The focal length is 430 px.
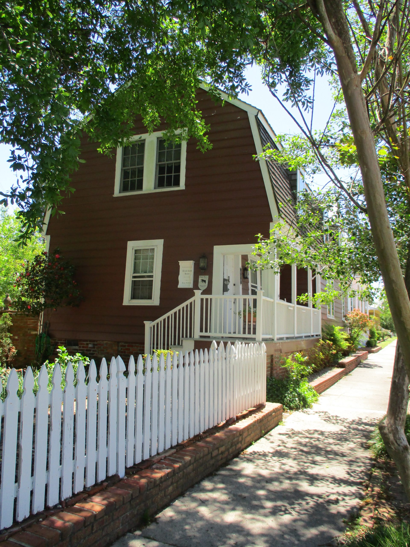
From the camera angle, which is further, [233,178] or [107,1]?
[233,178]

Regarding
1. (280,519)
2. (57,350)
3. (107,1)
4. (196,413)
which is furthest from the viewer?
(57,350)

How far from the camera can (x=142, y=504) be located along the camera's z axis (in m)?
3.58

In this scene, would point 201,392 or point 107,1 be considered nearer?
point 201,392

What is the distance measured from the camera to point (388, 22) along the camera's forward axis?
5.41 metres

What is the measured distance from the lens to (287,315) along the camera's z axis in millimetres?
11180

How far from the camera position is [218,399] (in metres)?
5.59

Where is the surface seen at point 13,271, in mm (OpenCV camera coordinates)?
(-16368, -174, 36406)

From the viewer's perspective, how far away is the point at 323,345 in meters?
14.5

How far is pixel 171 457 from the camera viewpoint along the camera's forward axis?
4.26 metres

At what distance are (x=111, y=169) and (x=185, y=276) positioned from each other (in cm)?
413

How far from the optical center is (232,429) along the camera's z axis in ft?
18.0

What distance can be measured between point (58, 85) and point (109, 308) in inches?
250

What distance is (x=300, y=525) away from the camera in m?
3.67

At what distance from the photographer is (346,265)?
21.0 feet

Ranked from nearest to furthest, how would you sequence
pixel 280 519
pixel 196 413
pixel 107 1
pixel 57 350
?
pixel 280 519
pixel 196 413
pixel 107 1
pixel 57 350

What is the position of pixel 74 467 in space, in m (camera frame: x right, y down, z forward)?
(-0.99, 1.47, 3.23)

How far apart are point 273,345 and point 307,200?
11.1 ft

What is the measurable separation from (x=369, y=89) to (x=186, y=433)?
5.52 m

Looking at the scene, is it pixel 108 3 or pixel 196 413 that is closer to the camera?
pixel 196 413

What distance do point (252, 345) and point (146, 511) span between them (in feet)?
12.0

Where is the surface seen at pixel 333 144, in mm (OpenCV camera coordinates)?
(2148, -2162, 7125)

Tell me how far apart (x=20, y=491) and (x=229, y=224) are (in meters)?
8.62
